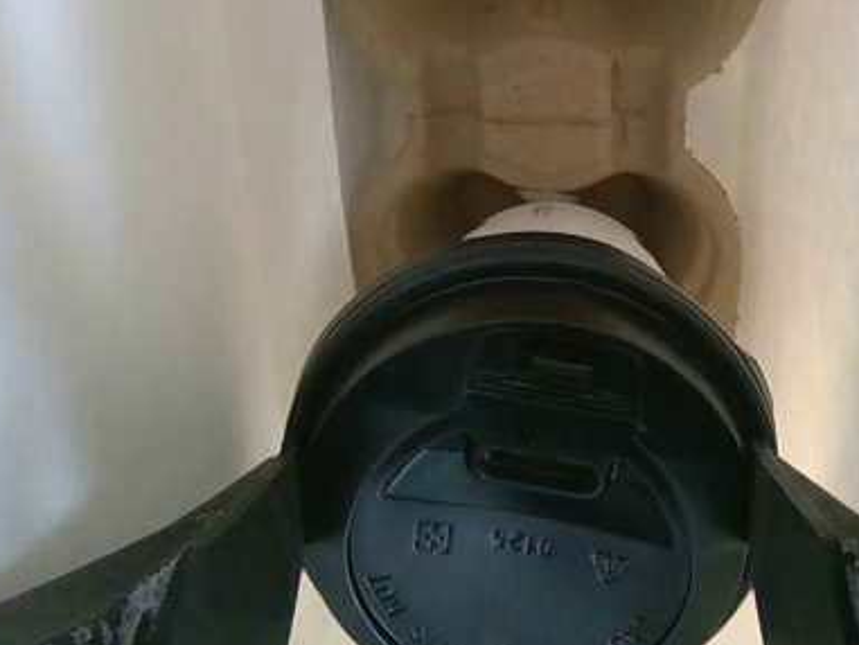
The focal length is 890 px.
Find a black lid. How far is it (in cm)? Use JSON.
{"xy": [524, 429], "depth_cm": 14.0}
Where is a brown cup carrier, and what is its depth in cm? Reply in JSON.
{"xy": [585, 1], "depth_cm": 21.5}
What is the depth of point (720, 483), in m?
0.142
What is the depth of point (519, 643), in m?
0.155
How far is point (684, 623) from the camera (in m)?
0.150
